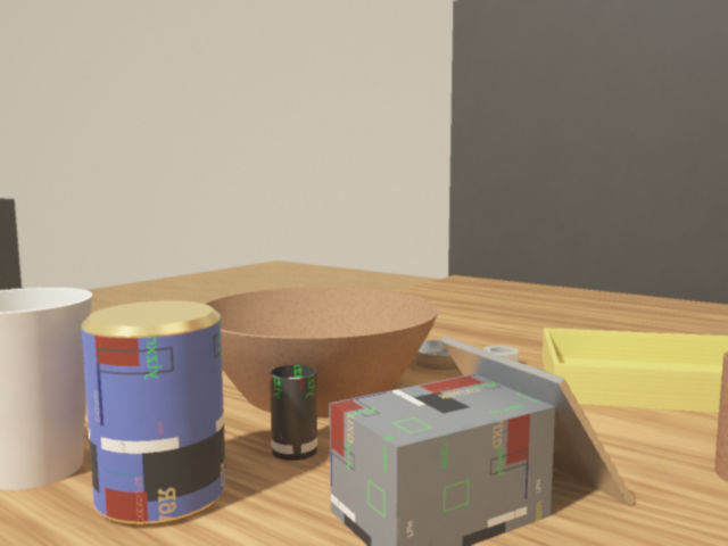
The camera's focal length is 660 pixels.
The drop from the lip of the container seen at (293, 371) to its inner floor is 2 inches.
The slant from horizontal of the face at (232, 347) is 65°.
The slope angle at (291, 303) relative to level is 65°.
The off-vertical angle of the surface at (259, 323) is 30°.
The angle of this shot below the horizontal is 9°.
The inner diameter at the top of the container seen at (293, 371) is 1 inch.
